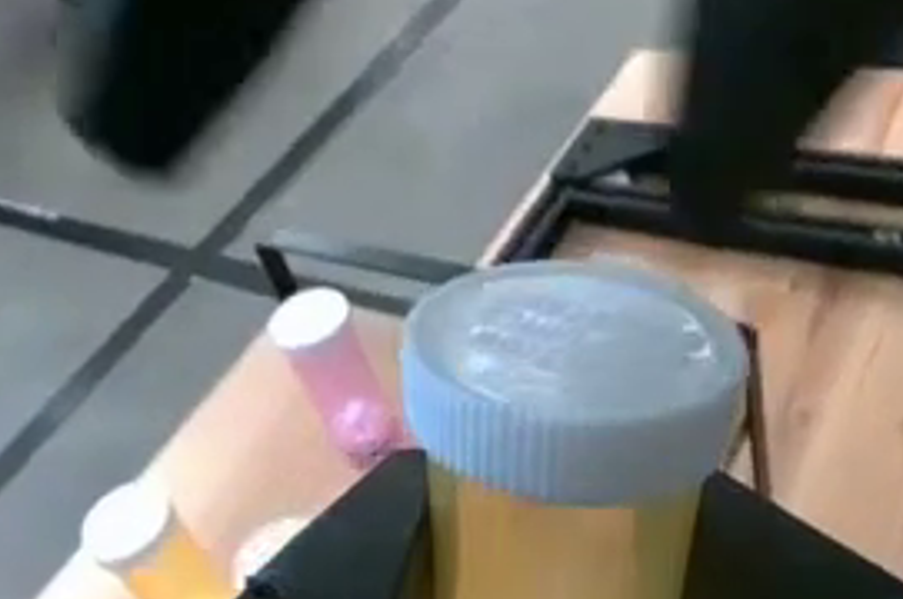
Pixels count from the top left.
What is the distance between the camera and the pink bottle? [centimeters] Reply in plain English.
Roughly 34.1 centimeters from the viewpoint.
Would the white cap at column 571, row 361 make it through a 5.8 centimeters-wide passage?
yes
